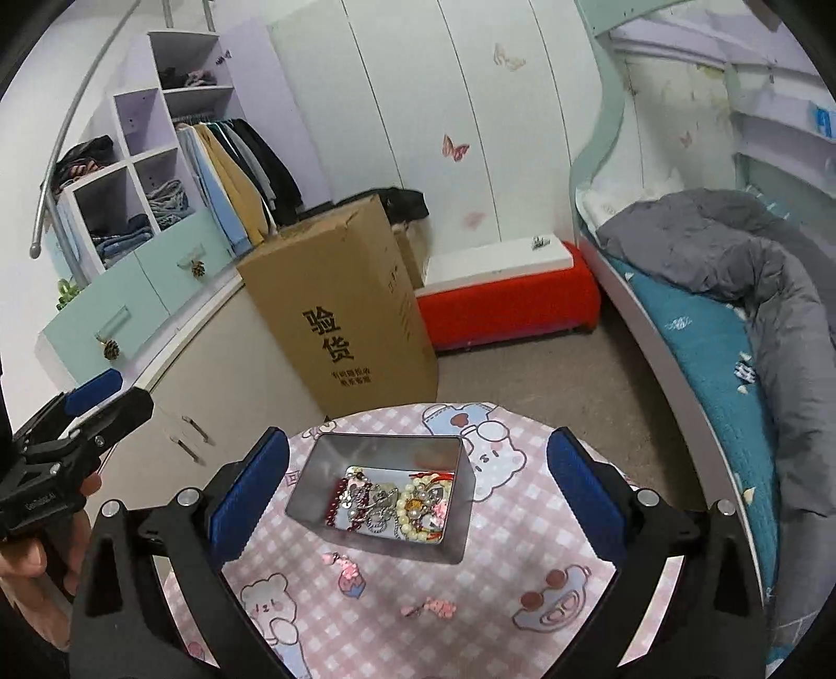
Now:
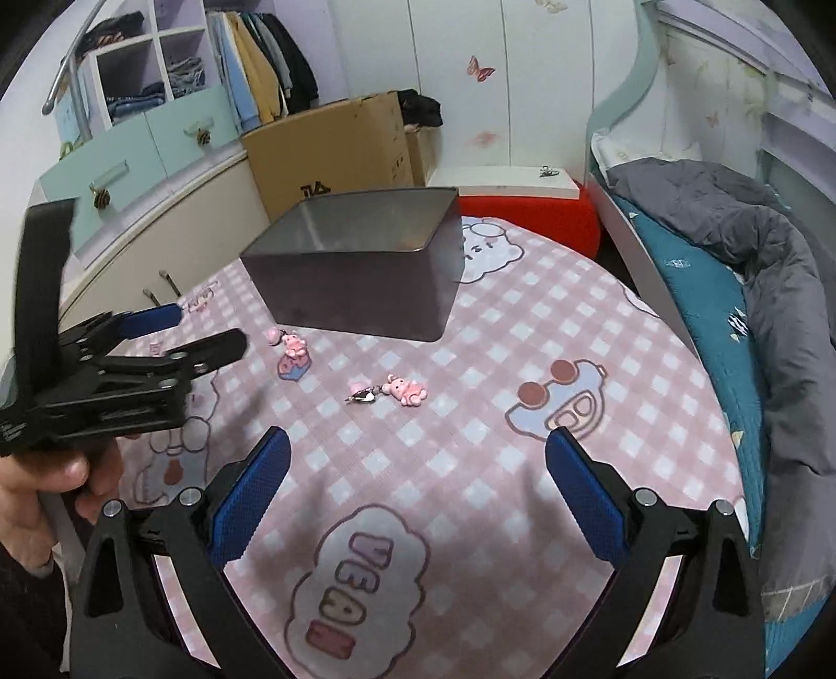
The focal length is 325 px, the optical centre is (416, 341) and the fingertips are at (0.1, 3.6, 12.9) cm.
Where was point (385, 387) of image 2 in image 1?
[426, 606]
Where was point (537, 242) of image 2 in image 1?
[538, 440]
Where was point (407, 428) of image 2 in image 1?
[445, 631]
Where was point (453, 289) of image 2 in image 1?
[467, 509]
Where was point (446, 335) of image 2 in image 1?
[466, 558]
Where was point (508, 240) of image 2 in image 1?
[512, 443]
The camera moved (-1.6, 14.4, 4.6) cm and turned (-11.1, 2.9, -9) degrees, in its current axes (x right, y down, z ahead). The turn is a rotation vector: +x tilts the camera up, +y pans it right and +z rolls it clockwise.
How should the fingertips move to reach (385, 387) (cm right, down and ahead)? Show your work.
Match in image 1: (426, 606)
Lens distortion: too large to triangulate
Depth by eye ≈ 18.5 cm
Right of the camera = (x − centre x) × depth ÷ focal length = (385 − 416) × 18.5 ÷ 325 = -1.8 cm
Down from the camera = (y − centre y) × depth ÷ focal length = (387 − 341) × 18.5 ÷ 325 = 2.6 cm
From the fingertips = (right, down, depth) − fingertips = (-1.8, 2.6, 18.5) − (0.1, 3.6, 12.9) = (-1.9, -1.0, 5.6) cm
Would the fingertips close on that exact spot? no
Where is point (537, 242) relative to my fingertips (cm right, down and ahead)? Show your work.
Match in image 1: (538, 440)
Lens distortion: too large to triangulate
Depth by eye ≈ 26.6 cm
Right of the camera ≈ 10.8 cm
Down from the camera ≈ -8.8 cm
From the fingertips = (right, down, depth) − fingertips = (10.8, -8.8, 26.6) − (0.1, 3.6, 12.9) = (10.7, -12.4, 13.7) cm
Would the fingertips close on that exact spot? no
